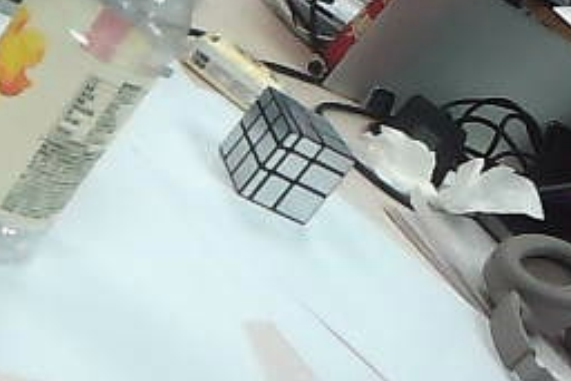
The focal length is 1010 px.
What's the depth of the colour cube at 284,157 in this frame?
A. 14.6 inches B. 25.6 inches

B

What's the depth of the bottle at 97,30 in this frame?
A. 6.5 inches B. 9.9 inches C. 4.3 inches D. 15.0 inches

D

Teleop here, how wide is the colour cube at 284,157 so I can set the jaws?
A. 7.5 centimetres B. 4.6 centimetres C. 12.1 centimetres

A

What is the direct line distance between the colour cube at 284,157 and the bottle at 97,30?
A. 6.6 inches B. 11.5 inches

B

